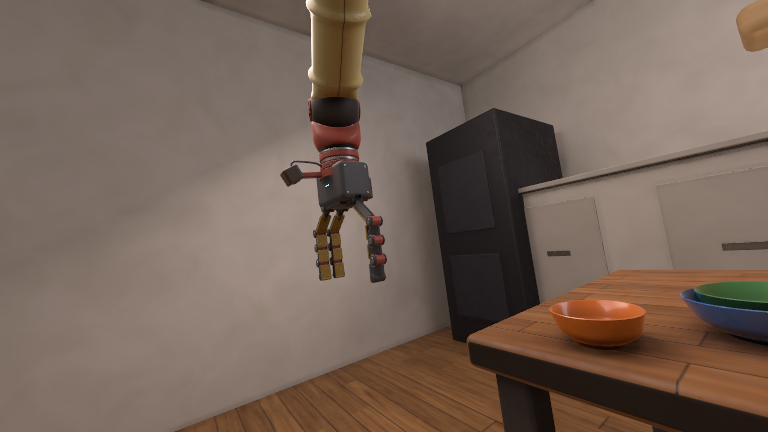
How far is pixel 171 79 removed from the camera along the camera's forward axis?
2.033 meters

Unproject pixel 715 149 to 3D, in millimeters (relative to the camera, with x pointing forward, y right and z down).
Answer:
(1458, 1673, -336)

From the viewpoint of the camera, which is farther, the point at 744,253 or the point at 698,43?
the point at 698,43

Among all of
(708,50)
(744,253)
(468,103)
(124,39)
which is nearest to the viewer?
(744,253)

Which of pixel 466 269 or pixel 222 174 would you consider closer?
pixel 222 174

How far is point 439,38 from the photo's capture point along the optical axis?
2969 mm

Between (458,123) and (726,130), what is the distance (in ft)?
7.774

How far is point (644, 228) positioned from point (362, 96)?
2538 mm

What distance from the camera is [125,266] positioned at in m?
1.752

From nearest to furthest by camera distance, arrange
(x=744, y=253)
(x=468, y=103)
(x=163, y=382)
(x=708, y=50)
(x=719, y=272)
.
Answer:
(x=719, y=272) → (x=744, y=253) → (x=163, y=382) → (x=708, y=50) → (x=468, y=103)

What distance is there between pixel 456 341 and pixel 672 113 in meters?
2.595

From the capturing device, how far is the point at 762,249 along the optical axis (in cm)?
137.5

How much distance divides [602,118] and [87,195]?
13.035 feet

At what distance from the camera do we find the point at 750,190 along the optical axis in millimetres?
1397

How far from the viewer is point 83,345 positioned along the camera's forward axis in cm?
160.5

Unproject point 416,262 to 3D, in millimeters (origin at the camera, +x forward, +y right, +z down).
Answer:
(3063, 345, 493)

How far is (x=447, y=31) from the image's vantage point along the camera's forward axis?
2882 millimetres

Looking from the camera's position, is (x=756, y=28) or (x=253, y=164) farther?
(x=253, y=164)

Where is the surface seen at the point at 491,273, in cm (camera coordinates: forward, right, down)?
(234.6, 87.3, 46.7)

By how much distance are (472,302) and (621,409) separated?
233.8 centimetres

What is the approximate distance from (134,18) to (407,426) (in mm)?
3096

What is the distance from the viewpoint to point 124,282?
1739 millimetres

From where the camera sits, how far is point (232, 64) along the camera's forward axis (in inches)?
89.99
